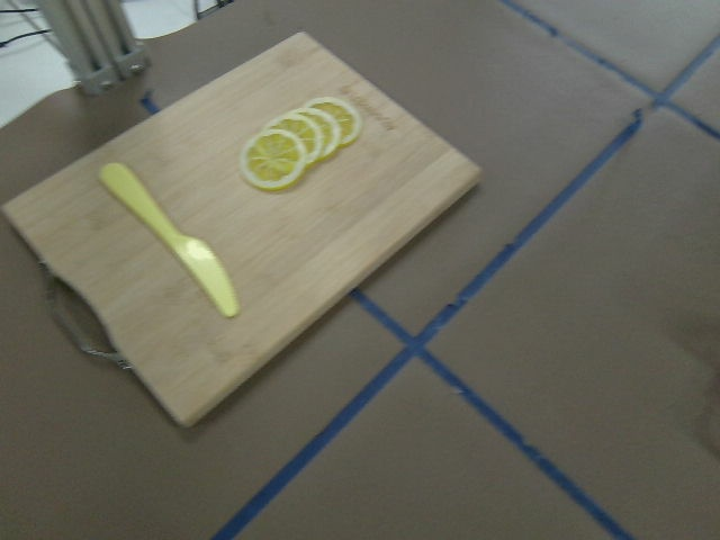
camera-to-spot at (695, 146) distance - 0.514m.
the spot at (510, 232) depth - 0.458m.
the spot at (77, 258) distance from lens - 0.402m.
farther of the spot at (550, 190) and the spot at (260, 359) - The spot at (550, 190).
measured distance the spot at (550, 190) to the spot at (695, 146) - 0.167m.
depth reading for the spot at (560, 461) - 0.374m.
